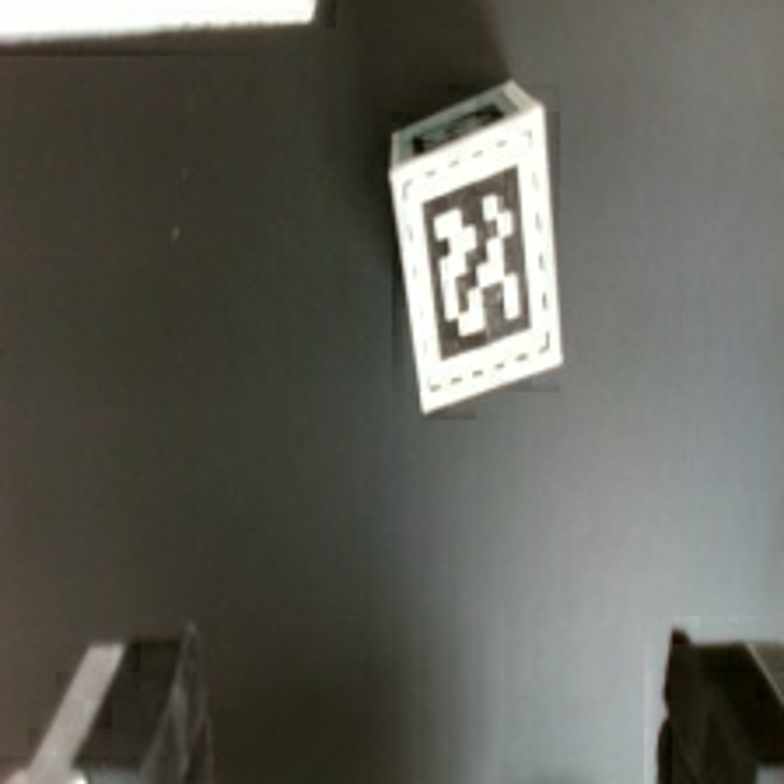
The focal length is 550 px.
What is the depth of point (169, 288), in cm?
14.7
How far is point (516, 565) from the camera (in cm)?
16.3
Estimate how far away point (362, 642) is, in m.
0.169
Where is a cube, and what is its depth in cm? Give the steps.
Pixel: (470, 180)
Endpoints: (404, 255), (550, 236)
Apparent size = √((550 − 404)² + (255 − 236)²) = 147 px
Real size ≈ 3.0 cm
Distance from the camera = focal length × real size ÷ apparent size = 550 × 3.0 ÷ 147 = 11.2 cm
